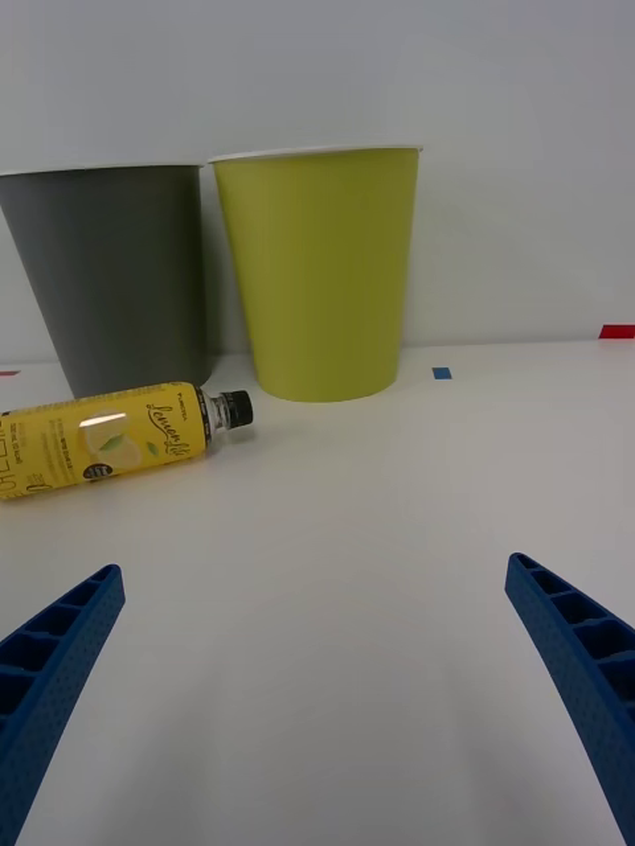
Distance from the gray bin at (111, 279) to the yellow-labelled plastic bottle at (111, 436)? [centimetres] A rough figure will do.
18
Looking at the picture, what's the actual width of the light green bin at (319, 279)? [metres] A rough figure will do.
0.17
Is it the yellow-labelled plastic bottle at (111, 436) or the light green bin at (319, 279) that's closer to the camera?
yellow-labelled plastic bottle
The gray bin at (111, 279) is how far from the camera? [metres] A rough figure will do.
0.48
